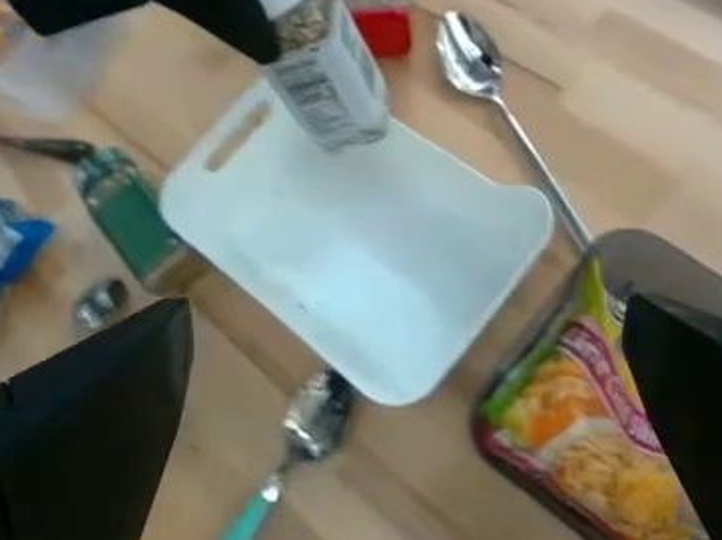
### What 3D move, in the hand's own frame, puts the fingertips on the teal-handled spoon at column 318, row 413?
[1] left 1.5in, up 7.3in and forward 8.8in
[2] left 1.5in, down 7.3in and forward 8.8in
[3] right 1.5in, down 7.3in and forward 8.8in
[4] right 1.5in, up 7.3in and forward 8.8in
2

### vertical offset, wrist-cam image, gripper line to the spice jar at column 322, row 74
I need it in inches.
up 0.5in

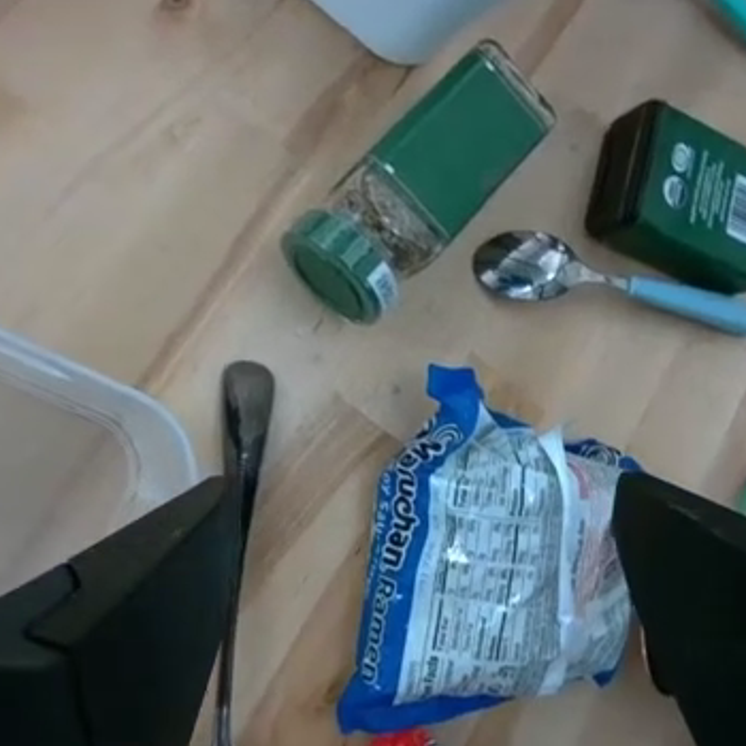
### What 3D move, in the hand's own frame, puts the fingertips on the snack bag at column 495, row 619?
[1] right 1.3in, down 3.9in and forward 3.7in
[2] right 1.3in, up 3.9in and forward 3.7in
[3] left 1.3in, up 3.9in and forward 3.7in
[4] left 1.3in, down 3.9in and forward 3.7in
1

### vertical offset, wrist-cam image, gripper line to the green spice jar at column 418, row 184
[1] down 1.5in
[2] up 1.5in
2

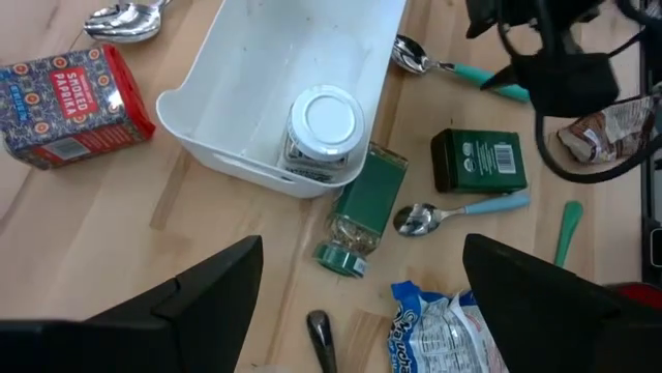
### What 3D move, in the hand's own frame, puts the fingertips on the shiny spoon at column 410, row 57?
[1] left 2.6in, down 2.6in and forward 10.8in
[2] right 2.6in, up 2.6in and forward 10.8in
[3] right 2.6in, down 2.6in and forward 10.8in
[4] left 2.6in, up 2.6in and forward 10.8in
2

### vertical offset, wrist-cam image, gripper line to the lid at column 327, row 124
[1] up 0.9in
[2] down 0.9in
1

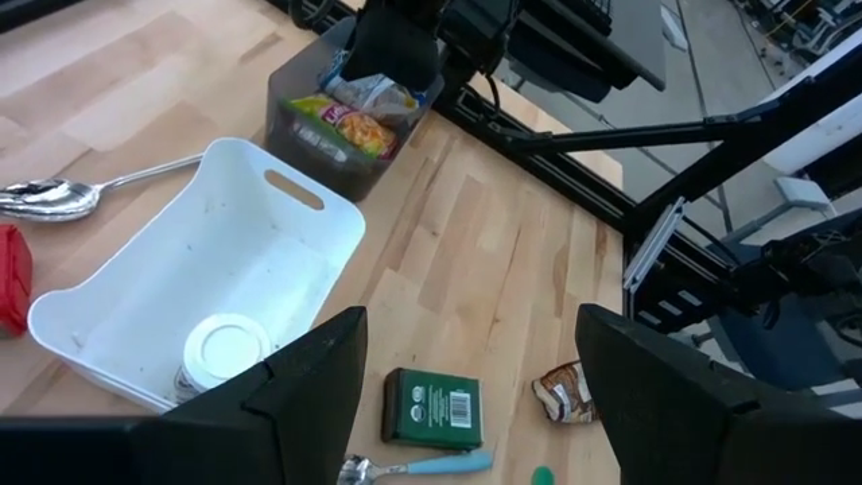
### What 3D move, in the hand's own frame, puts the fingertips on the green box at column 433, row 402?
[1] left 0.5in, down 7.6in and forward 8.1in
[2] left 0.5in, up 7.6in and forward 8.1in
1

